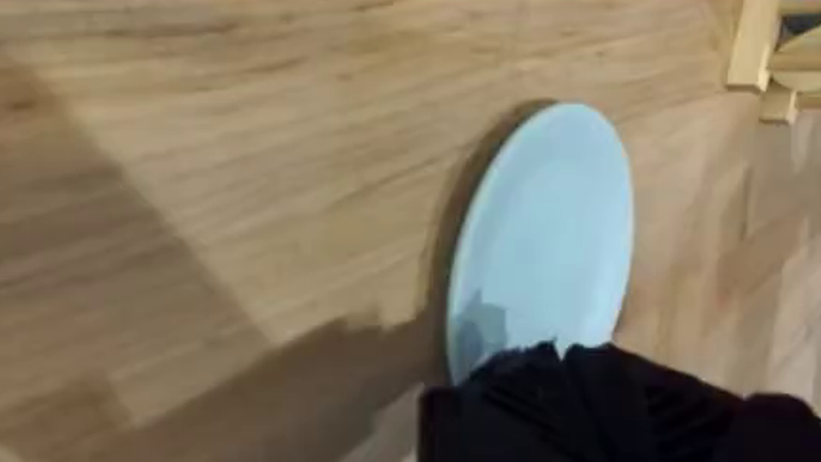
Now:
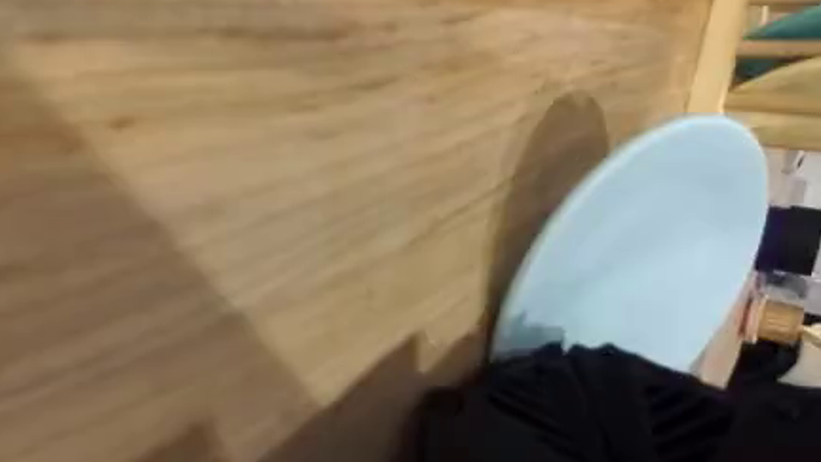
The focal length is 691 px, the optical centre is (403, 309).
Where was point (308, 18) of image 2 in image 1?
[194, 16]
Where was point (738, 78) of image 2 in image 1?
[783, 38]
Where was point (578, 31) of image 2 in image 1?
[540, 5]
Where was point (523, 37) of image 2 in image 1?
[461, 15]
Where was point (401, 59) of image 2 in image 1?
[306, 44]
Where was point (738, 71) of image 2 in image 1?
[783, 30]
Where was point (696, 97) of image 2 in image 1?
[736, 61]
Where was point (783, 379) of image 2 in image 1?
out of view
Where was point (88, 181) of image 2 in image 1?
out of view
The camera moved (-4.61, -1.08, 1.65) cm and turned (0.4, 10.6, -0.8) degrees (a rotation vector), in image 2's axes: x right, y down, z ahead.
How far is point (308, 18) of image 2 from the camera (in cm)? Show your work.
Same point in image 1: (194, 16)
Lens distortion: small
With the camera's turn undone = (194, 16) rotated by (-0.4, -10.6, 0.8) degrees = (50, -5)
Disparity in x = 50 - 308 = -258 px
Pixels from centre = 50 - 403 = -353 px
Depth = (focal length · move right - pixels from centre · move ahead) / disparity = (691 · (-4.61) - (-353) · 1.65) / (-258) = (-3185.51 - (-582.45)) / (-258) = -2603.06 / (-258) = 10.1 cm
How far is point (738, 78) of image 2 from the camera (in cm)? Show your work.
Same point in image 1: (783, 38)
Lens distortion: small
With the camera's turn undone = (783, 38) rotated by (-0.4, -10.6, 0.8) degrees = (633, 68)
Disparity in x = 633 - 738 = -105 px
Pixels from centre = 633 - 403 = 230 px
Depth = (focal length · move right - pixels from centre · move ahead) / disparity = (691 · (-4.61) - 230 · 1.65) / (-105) = (-3185.51 - 379.5) / (-105) = -3565.01 / (-105) = 34.0 cm
